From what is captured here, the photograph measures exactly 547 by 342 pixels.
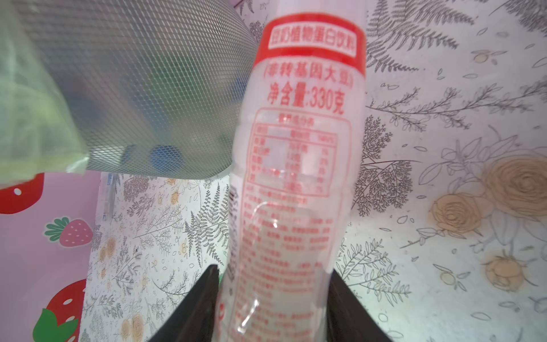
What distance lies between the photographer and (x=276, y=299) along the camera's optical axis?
63 millimetres

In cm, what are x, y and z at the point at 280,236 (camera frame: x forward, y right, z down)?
(6.1, 0.3, 2.1)

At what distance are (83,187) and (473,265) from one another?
2.552 ft

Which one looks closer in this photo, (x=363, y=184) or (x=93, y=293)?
(x=363, y=184)

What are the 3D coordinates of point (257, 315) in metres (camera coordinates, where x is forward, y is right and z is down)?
(0.064, -0.004, 0.047)

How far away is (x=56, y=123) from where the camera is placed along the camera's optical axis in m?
0.101

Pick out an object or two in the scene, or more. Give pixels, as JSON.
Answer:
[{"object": "clear bottle", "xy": [299, 148]}]

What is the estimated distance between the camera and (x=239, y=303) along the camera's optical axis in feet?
0.220

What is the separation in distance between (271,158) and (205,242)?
0.825 feet

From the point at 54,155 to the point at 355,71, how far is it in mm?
164

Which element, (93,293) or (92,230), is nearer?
(93,293)

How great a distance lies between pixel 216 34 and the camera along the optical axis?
165mm

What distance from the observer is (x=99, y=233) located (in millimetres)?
465

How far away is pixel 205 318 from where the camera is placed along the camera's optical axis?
0.246 feet

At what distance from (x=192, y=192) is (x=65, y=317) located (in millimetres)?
497

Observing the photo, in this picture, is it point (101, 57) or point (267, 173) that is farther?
point (101, 57)

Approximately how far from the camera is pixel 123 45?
114mm

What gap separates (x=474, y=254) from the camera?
0.133m
